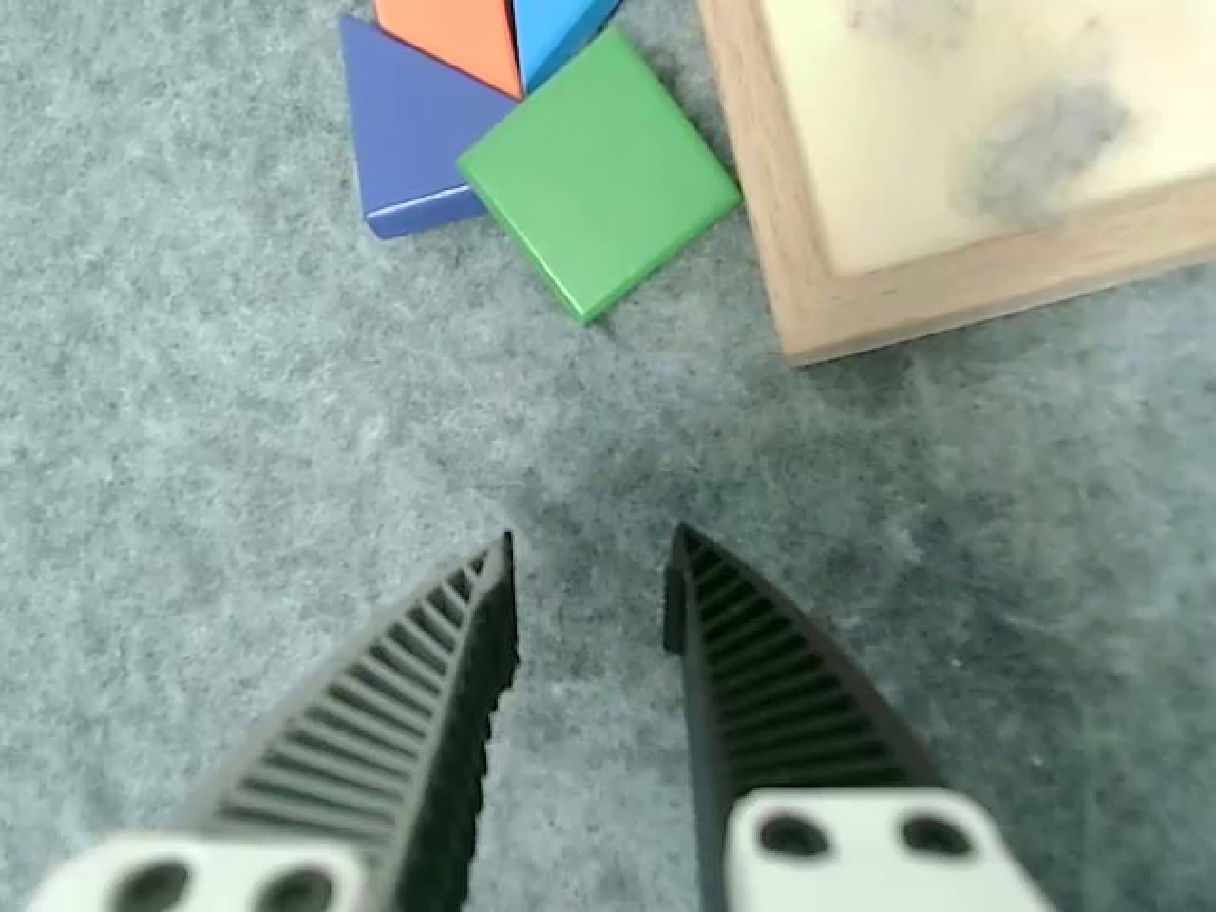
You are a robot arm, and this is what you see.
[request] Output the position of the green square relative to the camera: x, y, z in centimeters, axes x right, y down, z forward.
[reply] [-0.1, -4.9, 14.3]
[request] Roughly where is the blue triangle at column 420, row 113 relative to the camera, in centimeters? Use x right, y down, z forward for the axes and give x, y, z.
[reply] [-3.4, -6.6, 16.0]
